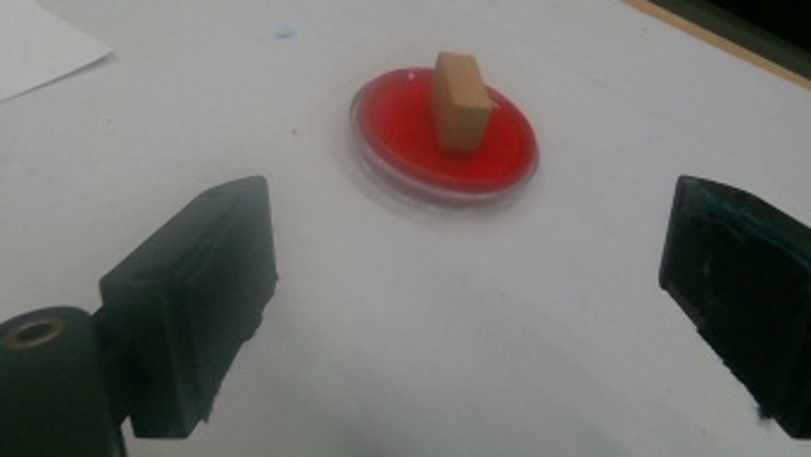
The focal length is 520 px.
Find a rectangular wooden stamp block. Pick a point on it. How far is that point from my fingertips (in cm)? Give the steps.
Where the fingertips would meet: at (468, 220), depth ≈ 11.2 cm
Rectangular wooden stamp block: at (462, 103), depth ≈ 18.3 cm
Ahead = object depth − fingertip depth = 18.3 − 11.2 = 7.1 cm
Right of the fingertips ≈ 0.4 cm
Down from the fingertips ≈ -3.7 cm
Total distance = √(ahead² + right² + down²) = √(7.1² + 0.4² + (-3.7)²) = 8.0 cm
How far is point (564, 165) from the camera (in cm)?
24.0
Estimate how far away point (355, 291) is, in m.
0.163
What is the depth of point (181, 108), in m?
0.201
